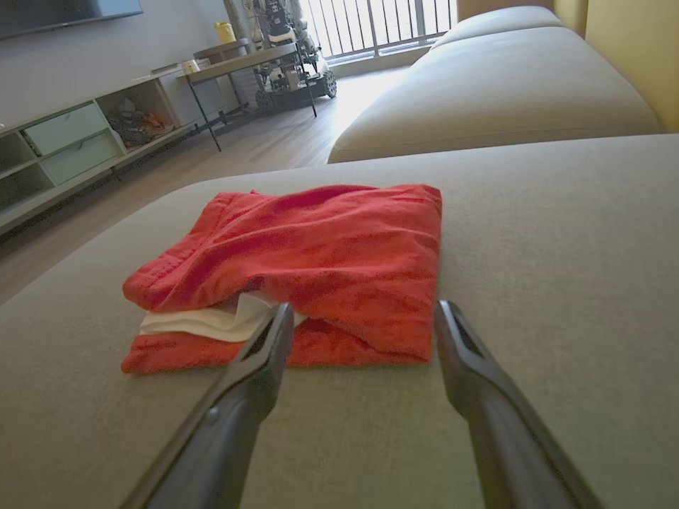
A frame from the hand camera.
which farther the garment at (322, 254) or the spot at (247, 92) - the spot at (247, 92)
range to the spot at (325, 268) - 18.6 cm
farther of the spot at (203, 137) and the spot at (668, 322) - the spot at (203, 137)
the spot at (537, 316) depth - 17.9 cm
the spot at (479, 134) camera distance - 55.7 cm
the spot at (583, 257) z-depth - 20.4 cm
